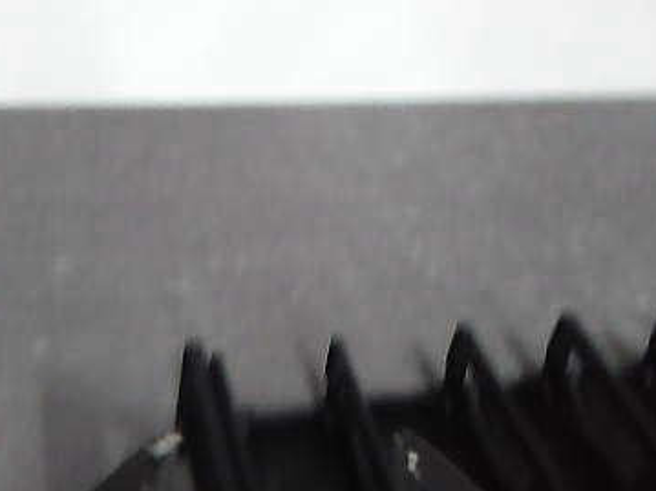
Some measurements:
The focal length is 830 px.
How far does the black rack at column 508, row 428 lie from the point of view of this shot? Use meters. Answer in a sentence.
The camera sees the black rack at column 508, row 428 at a depth of 0.410 meters.
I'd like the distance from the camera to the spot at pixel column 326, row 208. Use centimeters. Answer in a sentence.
The range from the camera to the spot at pixel column 326, row 208 is 64.4 centimeters.
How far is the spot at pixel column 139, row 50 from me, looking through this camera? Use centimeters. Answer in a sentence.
The distance from the camera to the spot at pixel column 139, row 50 is 68.8 centimeters.
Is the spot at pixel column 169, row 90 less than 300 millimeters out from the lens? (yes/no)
no
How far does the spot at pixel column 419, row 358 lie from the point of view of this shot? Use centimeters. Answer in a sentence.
In camera coordinates, the spot at pixel column 419, row 358 has a depth of 53.7 centimeters.
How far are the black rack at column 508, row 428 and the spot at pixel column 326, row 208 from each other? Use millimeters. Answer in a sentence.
Going straight from the black rack at column 508, row 428 to the spot at pixel column 326, row 208 covers 277 millimeters.
